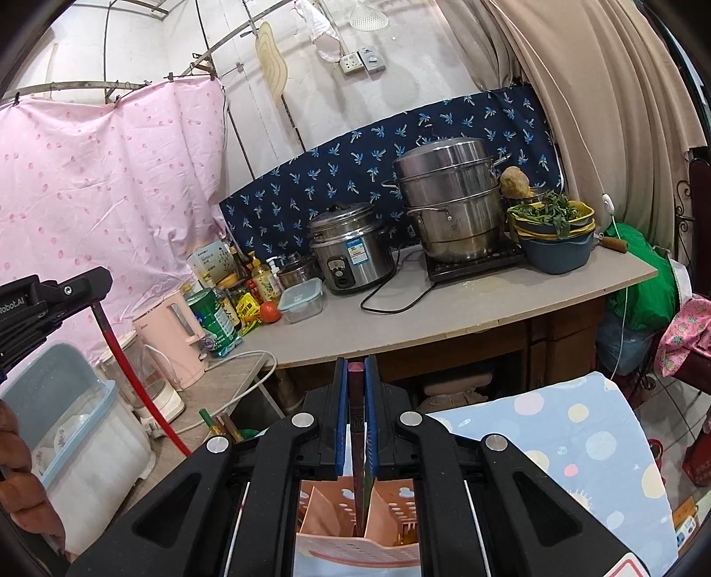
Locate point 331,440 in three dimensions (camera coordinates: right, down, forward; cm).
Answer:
(-0.7, 4.0, 7.0)

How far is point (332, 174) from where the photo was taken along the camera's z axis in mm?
1008

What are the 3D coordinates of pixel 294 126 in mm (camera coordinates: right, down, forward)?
(-279, -770, 1036)

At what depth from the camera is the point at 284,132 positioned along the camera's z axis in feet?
3.460

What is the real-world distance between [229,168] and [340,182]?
2.028ft

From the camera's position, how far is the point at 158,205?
0.826 metres

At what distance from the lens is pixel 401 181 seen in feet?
2.329

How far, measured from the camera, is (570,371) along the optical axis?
0.685 metres

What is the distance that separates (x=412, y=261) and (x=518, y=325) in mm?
474

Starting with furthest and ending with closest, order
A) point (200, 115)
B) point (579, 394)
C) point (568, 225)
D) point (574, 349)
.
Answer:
point (200, 115) → point (574, 349) → point (568, 225) → point (579, 394)

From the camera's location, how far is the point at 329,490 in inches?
9.04

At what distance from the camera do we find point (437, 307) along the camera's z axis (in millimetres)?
649

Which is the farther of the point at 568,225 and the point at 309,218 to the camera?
the point at 309,218

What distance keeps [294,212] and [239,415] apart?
831mm

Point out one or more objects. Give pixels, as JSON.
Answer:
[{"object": "dark chopstick", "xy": [358, 480]}, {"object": "dotted blue tablecloth", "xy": [591, 448]}]

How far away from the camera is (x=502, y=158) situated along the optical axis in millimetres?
817

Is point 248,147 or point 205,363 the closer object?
point 205,363

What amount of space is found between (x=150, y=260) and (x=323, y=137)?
2.814ft
